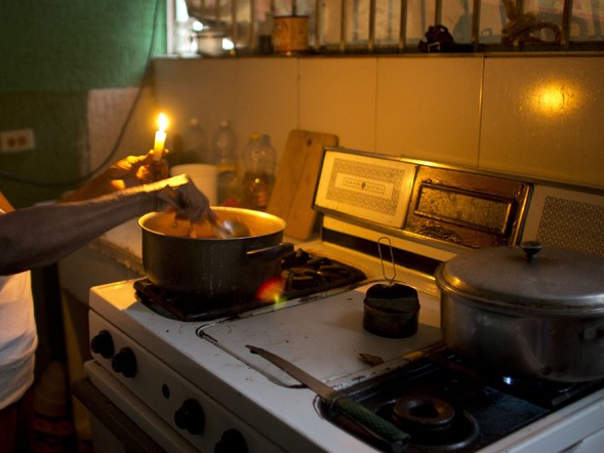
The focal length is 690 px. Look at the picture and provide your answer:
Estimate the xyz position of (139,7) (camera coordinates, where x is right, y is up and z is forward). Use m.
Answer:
(-0.63, 0.85, 2.62)

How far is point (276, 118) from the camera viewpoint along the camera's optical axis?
7.11 ft

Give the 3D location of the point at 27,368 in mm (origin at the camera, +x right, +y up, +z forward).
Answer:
(-550, -285, 1345)

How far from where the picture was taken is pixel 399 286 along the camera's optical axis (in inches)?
54.0

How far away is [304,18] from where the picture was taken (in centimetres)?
205

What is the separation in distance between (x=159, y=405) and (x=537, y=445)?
65 centimetres

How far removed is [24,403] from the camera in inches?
55.0

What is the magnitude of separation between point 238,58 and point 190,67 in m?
0.30

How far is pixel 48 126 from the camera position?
2.45 m

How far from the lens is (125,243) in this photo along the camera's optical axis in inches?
74.0

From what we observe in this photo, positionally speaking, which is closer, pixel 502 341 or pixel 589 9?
pixel 502 341

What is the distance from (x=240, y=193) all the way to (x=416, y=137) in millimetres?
692

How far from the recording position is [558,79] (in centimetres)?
149

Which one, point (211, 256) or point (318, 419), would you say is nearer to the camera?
point (318, 419)

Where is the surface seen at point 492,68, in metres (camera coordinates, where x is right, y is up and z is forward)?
(0.42, 0.35, 1.59)

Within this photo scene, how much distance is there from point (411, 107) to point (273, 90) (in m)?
0.55

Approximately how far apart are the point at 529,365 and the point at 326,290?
0.53 m

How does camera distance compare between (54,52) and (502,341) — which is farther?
(54,52)

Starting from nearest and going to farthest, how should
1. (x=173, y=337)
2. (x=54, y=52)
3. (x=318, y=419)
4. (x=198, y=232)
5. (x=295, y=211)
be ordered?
(x=318, y=419) < (x=173, y=337) < (x=198, y=232) < (x=295, y=211) < (x=54, y=52)

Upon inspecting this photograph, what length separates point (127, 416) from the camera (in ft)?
4.46

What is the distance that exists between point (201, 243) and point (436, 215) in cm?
55

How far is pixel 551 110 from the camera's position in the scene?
151 centimetres

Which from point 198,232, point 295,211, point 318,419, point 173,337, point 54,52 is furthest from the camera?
point 54,52
